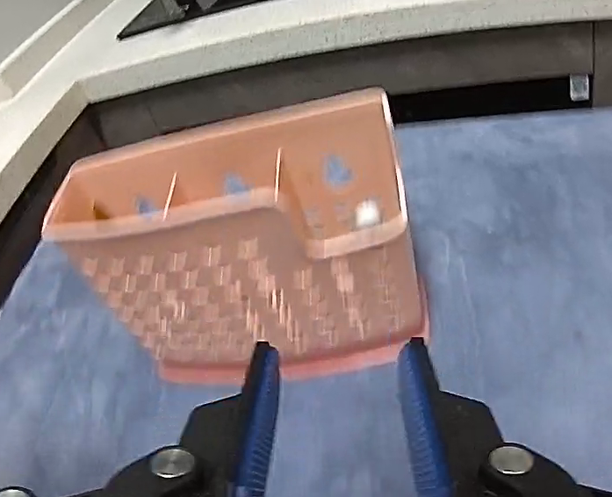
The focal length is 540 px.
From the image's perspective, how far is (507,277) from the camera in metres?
0.341

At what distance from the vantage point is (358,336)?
0.313 m

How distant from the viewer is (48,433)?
0.357 metres

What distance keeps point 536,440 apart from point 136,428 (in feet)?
0.821

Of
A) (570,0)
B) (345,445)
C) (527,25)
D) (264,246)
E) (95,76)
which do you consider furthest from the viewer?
(95,76)

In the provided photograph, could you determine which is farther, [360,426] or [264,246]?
[360,426]

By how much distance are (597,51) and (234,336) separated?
0.549m

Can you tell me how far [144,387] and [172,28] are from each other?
0.543 metres

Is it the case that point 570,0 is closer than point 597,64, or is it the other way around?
point 570,0

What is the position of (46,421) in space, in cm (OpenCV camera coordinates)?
(-19.6, 13.2, 36.4)

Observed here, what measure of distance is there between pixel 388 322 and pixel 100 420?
0.702 ft

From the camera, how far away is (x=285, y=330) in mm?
304

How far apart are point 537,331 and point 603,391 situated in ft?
0.188

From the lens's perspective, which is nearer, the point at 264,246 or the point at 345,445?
the point at 264,246

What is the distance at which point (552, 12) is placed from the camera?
0.527 m

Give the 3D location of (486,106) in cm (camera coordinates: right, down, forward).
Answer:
(22.8, -17.9, 64.6)

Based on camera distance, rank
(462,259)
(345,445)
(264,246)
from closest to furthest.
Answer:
(264,246), (345,445), (462,259)

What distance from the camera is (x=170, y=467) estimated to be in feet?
0.255

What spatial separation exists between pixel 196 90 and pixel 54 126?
19.5cm

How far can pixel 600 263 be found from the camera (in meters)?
0.324

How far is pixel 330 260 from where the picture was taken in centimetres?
26.4

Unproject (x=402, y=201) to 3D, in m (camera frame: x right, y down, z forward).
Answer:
(0.047, -0.023, 0.263)

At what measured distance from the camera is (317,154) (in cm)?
29.1
